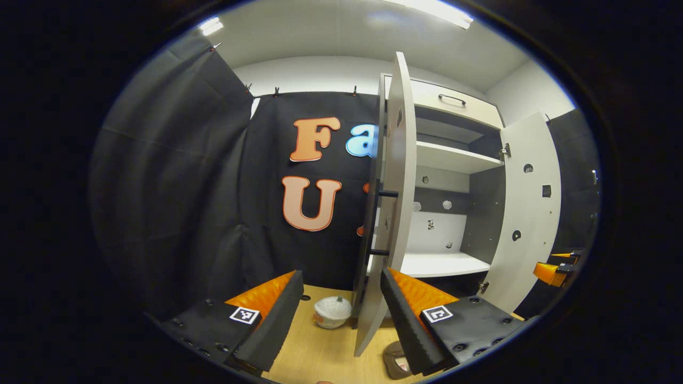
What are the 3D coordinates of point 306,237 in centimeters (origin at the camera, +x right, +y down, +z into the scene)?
(-21.2, 28.9, 99.2)

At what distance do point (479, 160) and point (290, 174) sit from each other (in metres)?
1.02

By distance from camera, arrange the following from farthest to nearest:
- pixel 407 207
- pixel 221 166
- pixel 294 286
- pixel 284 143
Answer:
pixel 284 143
pixel 221 166
pixel 407 207
pixel 294 286

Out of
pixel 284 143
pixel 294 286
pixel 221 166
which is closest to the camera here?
pixel 294 286

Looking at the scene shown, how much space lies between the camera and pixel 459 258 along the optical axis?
1.933 ft

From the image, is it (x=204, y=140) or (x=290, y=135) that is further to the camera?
(x=290, y=135)

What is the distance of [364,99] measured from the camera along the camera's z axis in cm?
106.7

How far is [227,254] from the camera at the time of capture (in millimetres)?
823

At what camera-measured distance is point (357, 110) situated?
105.2 cm

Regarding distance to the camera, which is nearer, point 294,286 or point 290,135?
point 294,286

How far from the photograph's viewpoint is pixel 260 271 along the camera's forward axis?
3.177 ft

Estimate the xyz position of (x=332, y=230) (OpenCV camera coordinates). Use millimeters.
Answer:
(-54, 236, 974)

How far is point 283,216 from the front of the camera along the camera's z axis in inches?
39.93

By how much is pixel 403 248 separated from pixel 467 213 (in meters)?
0.76

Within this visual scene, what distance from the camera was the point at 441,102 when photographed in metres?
0.50

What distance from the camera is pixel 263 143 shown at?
1.07 meters

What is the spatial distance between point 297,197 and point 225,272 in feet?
2.41

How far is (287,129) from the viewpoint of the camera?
3.524 feet

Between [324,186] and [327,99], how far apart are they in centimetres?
76.5

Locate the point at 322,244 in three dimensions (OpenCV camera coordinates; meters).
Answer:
(-0.117, 0.337, 0.980)

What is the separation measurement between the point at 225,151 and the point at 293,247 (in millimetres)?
822

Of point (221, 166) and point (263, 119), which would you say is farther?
point (263, 119)

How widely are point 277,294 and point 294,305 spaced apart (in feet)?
0.08
